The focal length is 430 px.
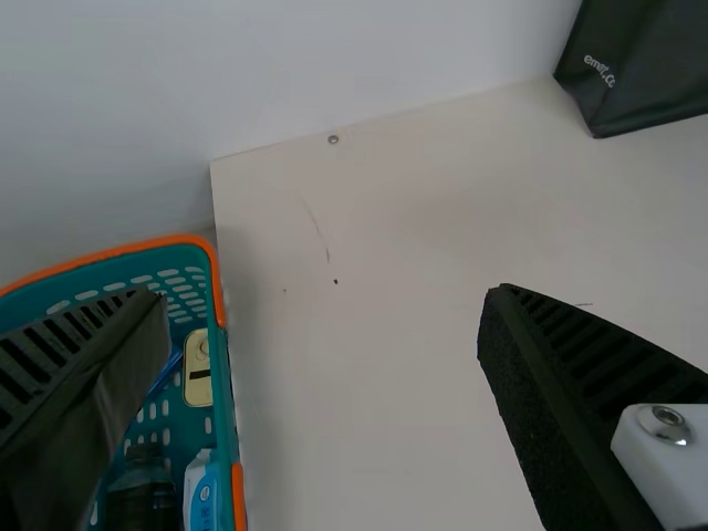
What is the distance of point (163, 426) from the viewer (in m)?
0.559

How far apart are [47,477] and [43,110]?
0.520 meters

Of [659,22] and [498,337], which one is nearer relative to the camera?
[498,337]

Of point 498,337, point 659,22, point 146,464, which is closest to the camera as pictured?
point 498,337

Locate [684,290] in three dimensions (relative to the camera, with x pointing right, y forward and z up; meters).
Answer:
(0.338, 0.437, -0.033)

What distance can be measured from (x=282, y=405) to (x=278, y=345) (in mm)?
62

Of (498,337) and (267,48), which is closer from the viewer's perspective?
(498,337)

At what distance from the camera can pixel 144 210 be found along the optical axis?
62.2 centimetres

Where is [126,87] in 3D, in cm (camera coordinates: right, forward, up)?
(-24.6, 46.2, 18.4)

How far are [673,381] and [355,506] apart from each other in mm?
367

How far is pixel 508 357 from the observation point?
0.317ft

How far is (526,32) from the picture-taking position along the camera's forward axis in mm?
529

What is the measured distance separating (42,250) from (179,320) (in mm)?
242

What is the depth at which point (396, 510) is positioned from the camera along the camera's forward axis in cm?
37.5

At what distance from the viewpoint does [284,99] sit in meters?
0.525

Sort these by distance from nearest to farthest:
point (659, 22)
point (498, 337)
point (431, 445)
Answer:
point (498, 337) < point (431, 445) < point (659, 22)

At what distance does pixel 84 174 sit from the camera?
21.32 inches

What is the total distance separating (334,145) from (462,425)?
1.225 ft

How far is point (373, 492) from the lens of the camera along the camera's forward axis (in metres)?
0.383

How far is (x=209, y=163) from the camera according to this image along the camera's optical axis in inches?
22.83

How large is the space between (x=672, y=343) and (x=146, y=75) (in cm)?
60.0

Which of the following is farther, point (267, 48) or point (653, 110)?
point (653, 110)

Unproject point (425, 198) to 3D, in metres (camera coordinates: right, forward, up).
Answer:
(0.086, 0.521, 0.072)
